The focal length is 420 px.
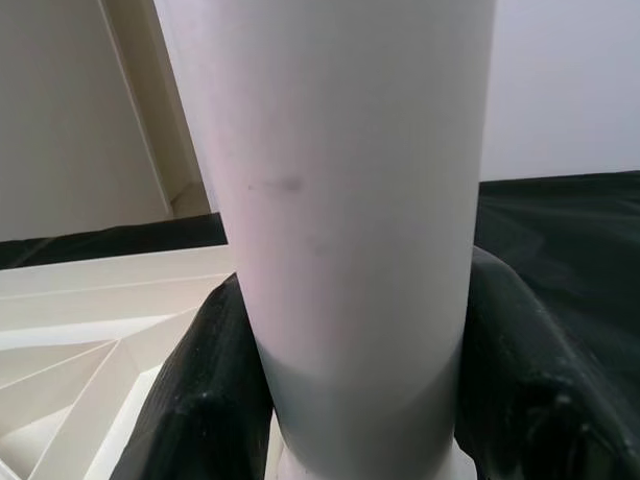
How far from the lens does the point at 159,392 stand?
0.198ft

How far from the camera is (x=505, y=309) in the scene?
0.202 feet

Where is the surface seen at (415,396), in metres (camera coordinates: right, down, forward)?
(0.014, 0.022, 0.061)

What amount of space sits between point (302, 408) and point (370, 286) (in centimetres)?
2.5

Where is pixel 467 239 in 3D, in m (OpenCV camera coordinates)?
(0.020, 0.000, 0.059)

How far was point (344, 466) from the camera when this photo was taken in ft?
0.224

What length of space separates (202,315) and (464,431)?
4.7 cm

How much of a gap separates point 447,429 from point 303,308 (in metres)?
0.035

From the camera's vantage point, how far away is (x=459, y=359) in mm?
65

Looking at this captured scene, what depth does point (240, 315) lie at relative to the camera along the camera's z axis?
0.068 m

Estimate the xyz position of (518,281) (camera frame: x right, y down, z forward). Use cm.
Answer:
(3.3, 0.7, 7.0)

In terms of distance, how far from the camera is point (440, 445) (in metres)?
0.070

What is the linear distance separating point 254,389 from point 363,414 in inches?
0.66

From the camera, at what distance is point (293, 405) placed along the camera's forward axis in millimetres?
66

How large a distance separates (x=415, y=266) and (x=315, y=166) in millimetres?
18

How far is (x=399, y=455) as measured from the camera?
0.218 ft

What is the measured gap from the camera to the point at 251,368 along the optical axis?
0.209 ft
